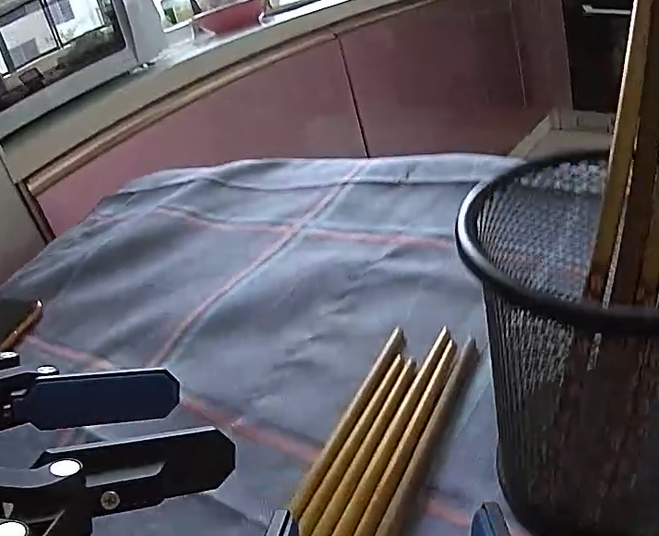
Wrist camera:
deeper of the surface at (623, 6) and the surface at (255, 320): the surface at (623, 6)
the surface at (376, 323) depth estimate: 10.7 inches
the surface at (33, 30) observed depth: 32.1 inches
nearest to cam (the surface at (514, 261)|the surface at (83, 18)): the surface at (514, 261)
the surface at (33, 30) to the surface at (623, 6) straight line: 80.3 inches
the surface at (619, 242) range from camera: 5.9 inches
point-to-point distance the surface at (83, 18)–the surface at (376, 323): 34.9 inches
